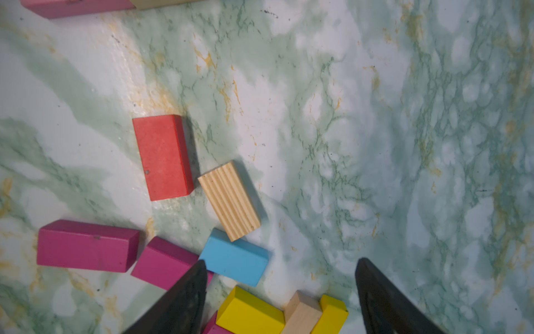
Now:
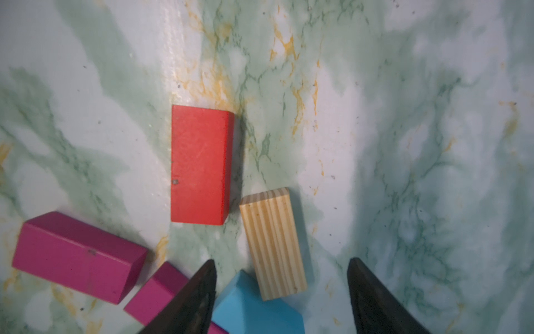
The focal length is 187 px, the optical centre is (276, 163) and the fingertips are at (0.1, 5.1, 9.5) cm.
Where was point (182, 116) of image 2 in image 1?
[141, 125]
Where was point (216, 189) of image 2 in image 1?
[178, 170]
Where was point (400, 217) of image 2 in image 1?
[318, 162]
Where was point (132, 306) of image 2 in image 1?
[137, 271]
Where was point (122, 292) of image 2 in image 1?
[127, 262]
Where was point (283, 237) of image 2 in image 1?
[234, 193]
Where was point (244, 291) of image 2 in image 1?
[217, 239]
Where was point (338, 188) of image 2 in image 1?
[269, 151]
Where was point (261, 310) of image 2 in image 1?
[232, 248]
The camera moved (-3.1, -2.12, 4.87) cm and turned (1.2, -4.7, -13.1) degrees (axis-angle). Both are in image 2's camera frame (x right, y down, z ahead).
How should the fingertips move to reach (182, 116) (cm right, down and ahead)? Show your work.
Match in image 1: (141, 125)
Lens distortion: small, but non-square pixels can throw off triangulation
Depth ≈ 9.6 cm
Right of the camera ≈ -4.9 cm
Down from the camera ≈ -2.2 cm
Offset = (right, down, depth) - fingertips = (-4.9, -2.2, 9.6) - (0.1, 5.1, 9.5) = (-5.0, -7.3, 0.1) cm
Would the fingertips close on that exact spot? no
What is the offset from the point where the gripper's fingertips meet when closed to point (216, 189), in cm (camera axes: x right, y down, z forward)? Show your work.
Match in image 1: (178, 170)
Lens distortion: small
Without the rotation = (178, 170) rotated by (-1.2, 4.7, 13.1) degrees = (197, 154)
Shift in y = 154 - 189 = -35 px
Pixels from centre = 154 - 163 = -9 px
Depth = (focal length * move down - pixels from centre * move ahead) / shift = (187 * (-2.12) - (-9) * 4.87) / (-35) = (-396.44 - (-43.83)) / (-35) = -352.61 / (-35) = 10.1 cm
Right of the camera = (x - centre x) * depth / focal length = (216 - 276) * 10.1 / 187 = -3.2 cm
Down from the camera = (y - centre y) * depth / focal length = (189 - 163) * 10.1 / 187 = 1.4 cm
Offset = (right, down, depth) - fingertips = (-3.2, 1.4, 10.1) - (0.1, 5.1, 9.5) = (-3.3, -3.7, 0.6) cm
Would the fingertips close on that exact spot? no
